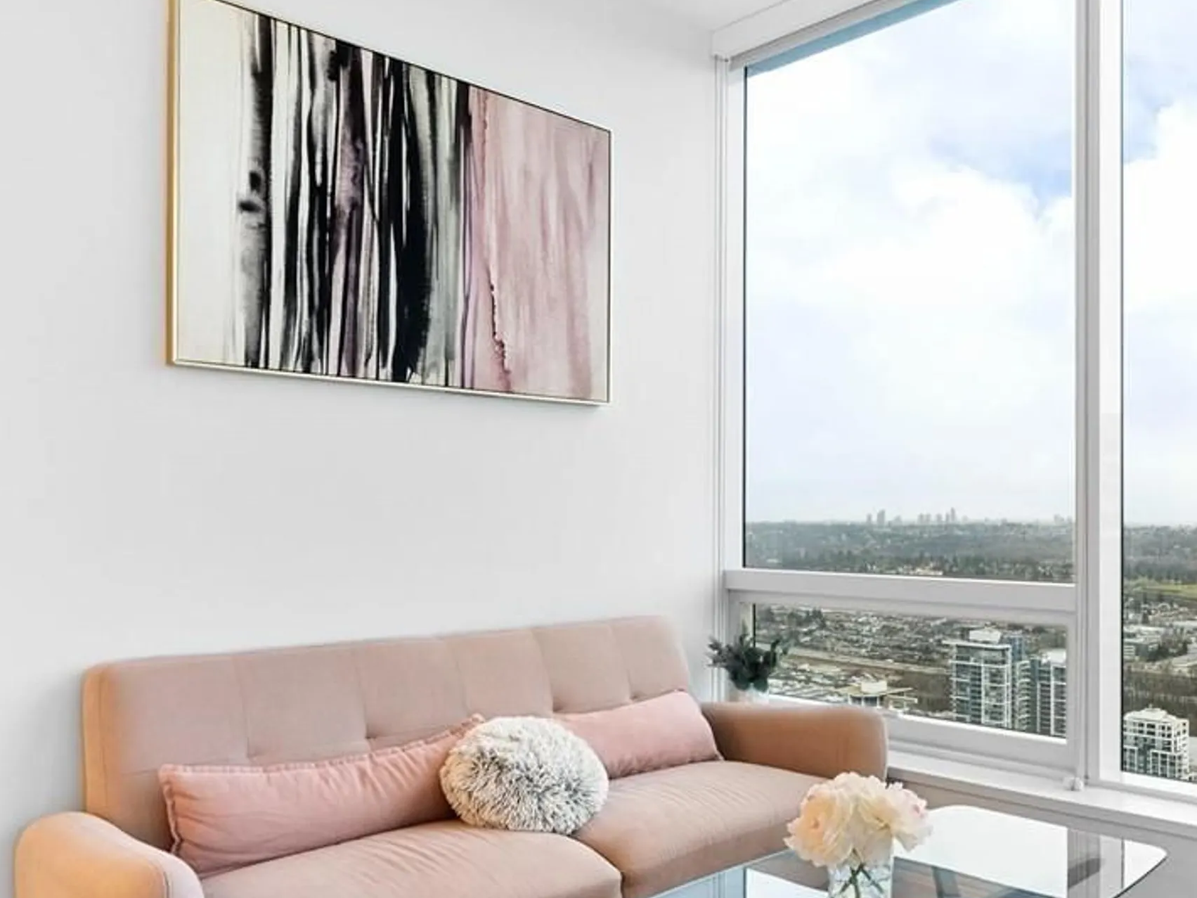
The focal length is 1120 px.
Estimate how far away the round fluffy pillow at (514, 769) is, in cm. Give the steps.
Edge pixels: (438, 777), (610, 778)
True size ~ 39.0 cm
Apparent size = sqrt((610 - 438)**2 + (778 - 777)**2) = 172 px
Distance = focal length * true size / apparent size = 1120 * 39.0 / 172 = 254.0 cm
